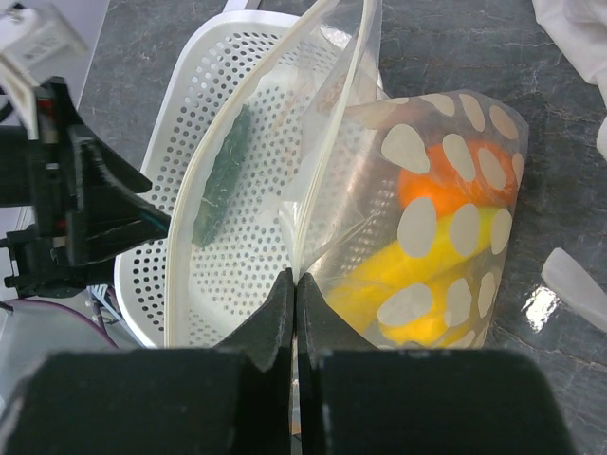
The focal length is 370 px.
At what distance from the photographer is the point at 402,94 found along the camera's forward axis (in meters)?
0.357

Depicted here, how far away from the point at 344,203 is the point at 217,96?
0.333 metres

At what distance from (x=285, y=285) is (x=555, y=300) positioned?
0.895ft

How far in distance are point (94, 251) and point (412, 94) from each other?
12.11 inches

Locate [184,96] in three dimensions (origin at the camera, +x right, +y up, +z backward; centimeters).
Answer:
(-12.8, 14.4, -40.2)

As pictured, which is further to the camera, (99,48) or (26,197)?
(99,48)

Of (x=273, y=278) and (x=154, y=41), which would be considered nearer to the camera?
(x=273, y=278)

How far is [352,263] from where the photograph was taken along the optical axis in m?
0.160

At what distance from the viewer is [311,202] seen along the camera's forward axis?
13.6 centimetres

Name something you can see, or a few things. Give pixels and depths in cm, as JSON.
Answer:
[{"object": "orange", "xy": [429, 184], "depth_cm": 18.5}]

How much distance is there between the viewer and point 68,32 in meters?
0.220

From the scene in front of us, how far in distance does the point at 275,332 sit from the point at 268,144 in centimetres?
36.3

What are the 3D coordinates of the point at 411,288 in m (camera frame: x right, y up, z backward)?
(0.054, -0.030, -0.182)

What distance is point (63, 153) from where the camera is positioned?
0.240 m

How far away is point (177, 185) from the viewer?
1.456ft

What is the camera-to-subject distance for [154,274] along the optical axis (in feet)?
1.506

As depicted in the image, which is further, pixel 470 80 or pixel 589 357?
pixel 470 80

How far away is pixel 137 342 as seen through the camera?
0.540 metres
